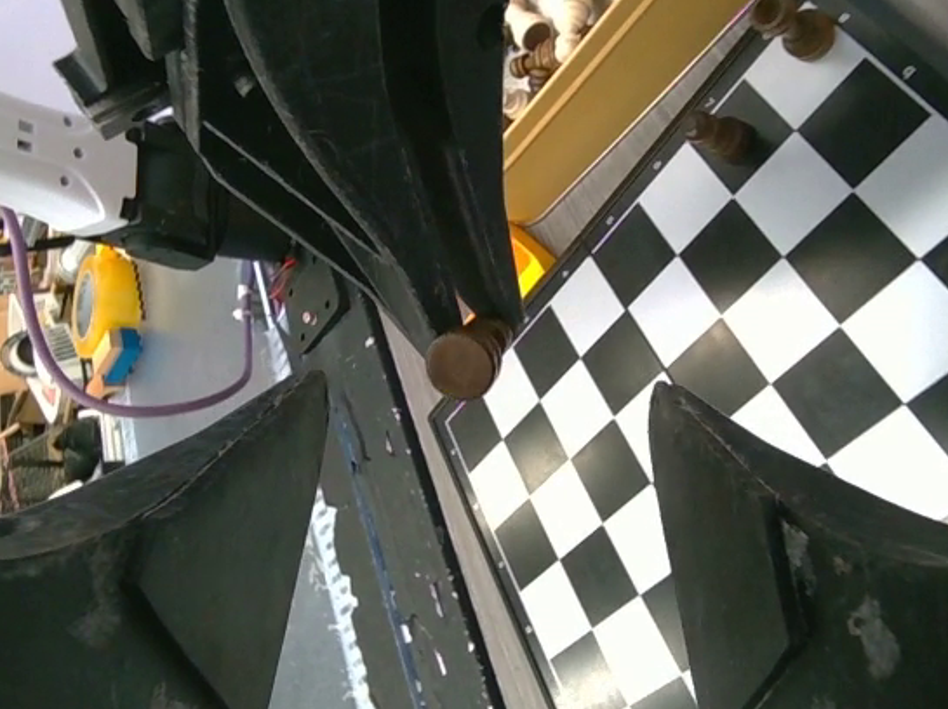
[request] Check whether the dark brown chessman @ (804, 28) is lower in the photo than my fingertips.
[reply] No.
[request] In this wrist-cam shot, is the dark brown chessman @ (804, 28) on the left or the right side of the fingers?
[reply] Right.
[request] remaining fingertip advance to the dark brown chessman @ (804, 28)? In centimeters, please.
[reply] 14.8 centimeters.
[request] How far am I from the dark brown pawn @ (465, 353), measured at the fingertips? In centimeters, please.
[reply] 1.1 centimeters.
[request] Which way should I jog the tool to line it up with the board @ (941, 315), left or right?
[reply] Right.
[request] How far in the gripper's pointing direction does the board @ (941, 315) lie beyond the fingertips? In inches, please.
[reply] 2.3 inches.
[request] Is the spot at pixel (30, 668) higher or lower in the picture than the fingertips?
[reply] Lower.
